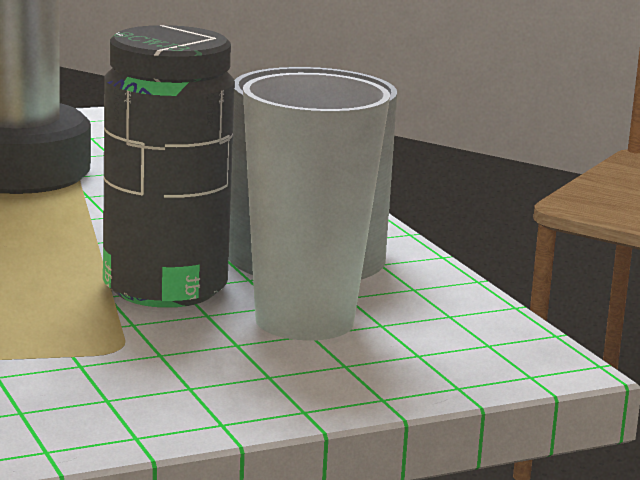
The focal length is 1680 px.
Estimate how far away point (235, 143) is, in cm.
86.0
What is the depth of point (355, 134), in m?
0.752
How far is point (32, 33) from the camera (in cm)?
95.5
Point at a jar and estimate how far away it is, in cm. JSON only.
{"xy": [167, 165], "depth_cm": 78.8}
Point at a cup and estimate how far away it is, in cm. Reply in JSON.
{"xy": [311, 197], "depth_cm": 75.9}
